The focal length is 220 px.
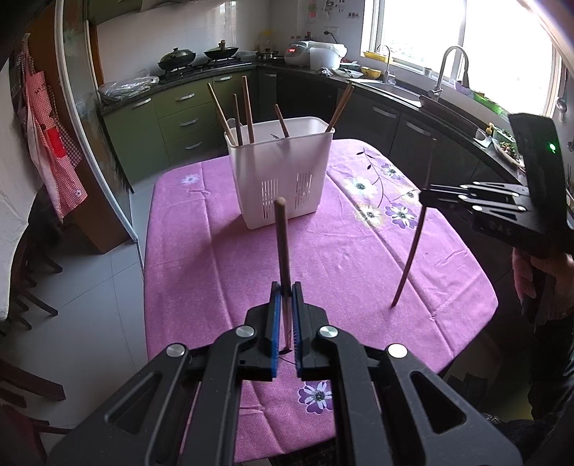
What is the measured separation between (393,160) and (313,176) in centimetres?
85.1

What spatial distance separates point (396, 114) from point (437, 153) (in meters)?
0.260

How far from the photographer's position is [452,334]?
24.6 centimetres

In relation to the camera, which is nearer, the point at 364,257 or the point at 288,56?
the point at 364,257

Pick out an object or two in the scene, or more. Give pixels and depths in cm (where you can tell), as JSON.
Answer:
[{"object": "red checked apron", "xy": [50, 158]}, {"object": "brown chopstick", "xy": [282, 244], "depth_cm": 10.8}, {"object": "white slotted utensil basket", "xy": [283, 172], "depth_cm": 30.2}, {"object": "table", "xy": [215, 251], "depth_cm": 34.3}, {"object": "sink", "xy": [394, 91]}]

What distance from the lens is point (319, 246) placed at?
0.354m

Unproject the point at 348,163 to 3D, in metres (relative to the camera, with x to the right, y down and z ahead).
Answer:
(0.157, -0.177, 0.514)

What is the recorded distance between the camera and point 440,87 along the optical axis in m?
0.814

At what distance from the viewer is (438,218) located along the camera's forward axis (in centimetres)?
40.2

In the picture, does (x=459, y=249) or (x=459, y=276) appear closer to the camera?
(x=459, y=276)

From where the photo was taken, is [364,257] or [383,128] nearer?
[364,257]

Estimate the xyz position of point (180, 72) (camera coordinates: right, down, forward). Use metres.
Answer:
(-0.879, -1.368, 1.324)

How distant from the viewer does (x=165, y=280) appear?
306 millimetres

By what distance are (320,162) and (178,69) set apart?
75.12 inches

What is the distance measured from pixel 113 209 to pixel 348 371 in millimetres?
1426

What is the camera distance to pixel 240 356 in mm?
72

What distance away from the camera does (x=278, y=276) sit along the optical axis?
318 mm

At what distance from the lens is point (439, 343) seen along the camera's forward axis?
0.789 ft
